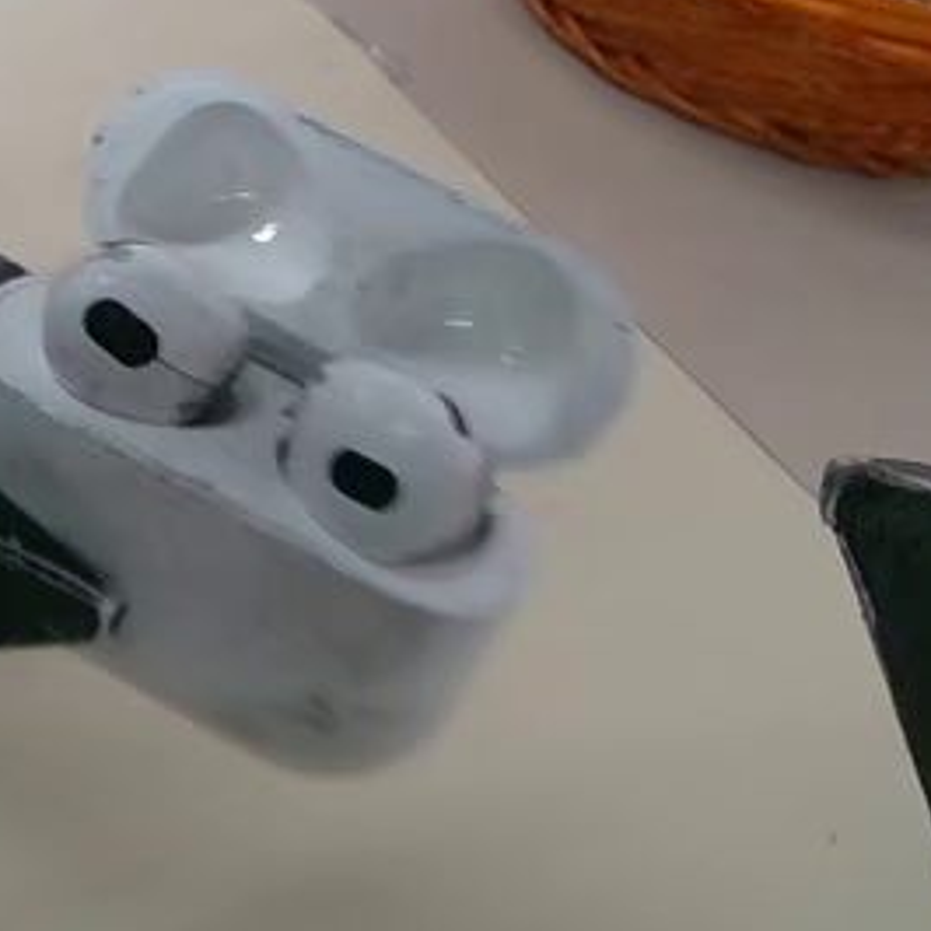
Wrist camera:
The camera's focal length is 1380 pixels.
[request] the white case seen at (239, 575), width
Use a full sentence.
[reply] The estimated width of the white case seen at (239, 575) is 5.0 centimeters.
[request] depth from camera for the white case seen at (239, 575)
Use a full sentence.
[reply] From where the picture was taken, the white case seen at (239, 575) is about 11.3 centimeters away.
